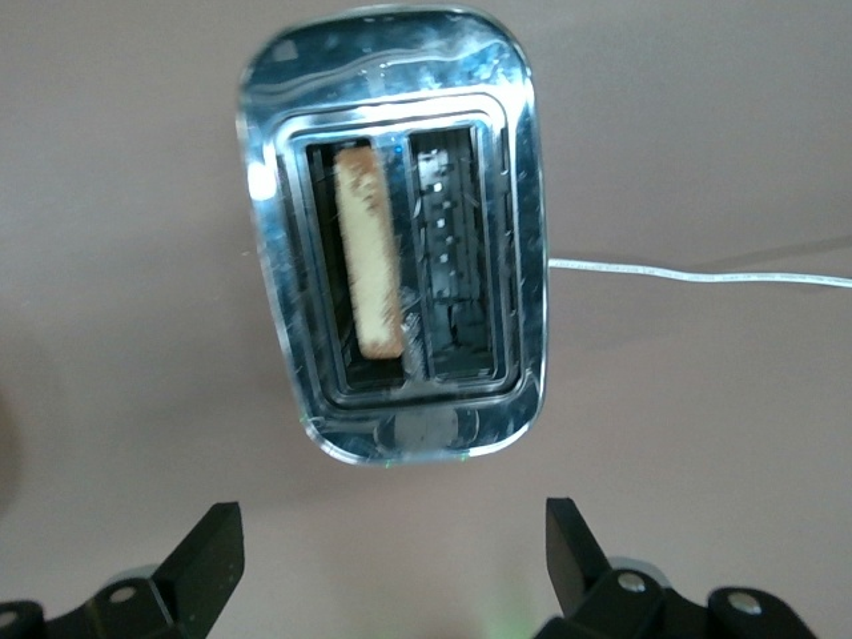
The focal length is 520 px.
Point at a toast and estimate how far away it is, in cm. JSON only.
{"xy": [370, 253], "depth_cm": 27.6}
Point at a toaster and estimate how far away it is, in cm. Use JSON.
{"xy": [519, 240], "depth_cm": 27.6}
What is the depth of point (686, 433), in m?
0.521
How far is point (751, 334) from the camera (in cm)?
48.7
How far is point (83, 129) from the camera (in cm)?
41.9
